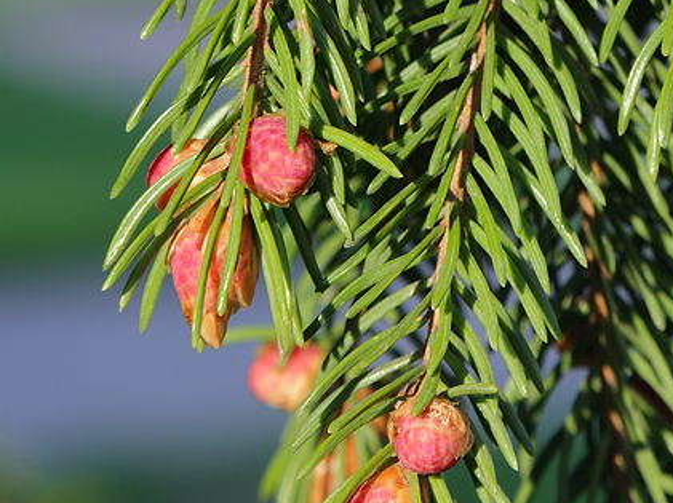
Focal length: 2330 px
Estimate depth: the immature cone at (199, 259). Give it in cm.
26.8 cm.
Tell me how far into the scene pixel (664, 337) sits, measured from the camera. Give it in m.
0.324 m.
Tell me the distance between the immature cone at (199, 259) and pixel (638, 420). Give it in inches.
3.2 in.
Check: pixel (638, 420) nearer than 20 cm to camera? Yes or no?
No.
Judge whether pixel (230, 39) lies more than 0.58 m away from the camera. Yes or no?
No.
